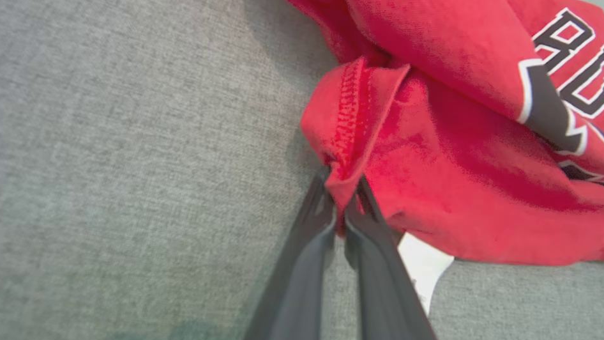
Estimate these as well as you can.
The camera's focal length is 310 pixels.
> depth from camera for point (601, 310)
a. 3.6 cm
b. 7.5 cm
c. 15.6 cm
c. 15.6 cm
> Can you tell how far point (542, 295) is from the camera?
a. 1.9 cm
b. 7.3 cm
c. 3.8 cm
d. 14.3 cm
d. 14.3 cm
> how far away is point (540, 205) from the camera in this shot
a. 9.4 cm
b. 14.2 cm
b. 14.2 cm
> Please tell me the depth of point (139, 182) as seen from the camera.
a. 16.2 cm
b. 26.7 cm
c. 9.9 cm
c. 9.9 cm
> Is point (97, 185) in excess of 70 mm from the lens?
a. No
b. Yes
b. Yes
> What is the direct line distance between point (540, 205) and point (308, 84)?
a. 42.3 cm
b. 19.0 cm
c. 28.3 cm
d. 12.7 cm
d. 12.7 cm
